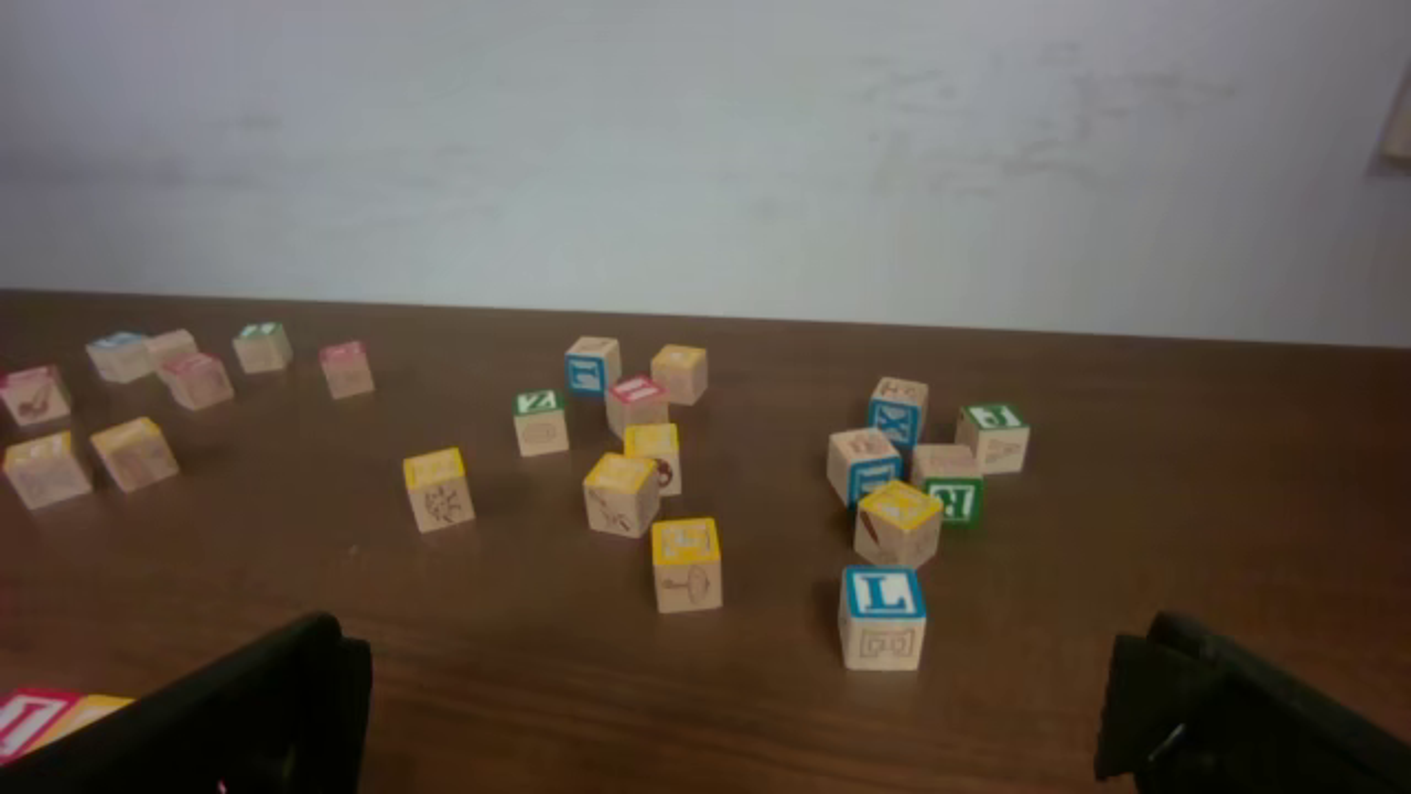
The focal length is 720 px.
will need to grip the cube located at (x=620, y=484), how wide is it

I'd put it at 4cm.

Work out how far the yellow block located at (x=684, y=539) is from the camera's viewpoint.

Maybe 34cm.

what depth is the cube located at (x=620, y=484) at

That's 38cm.

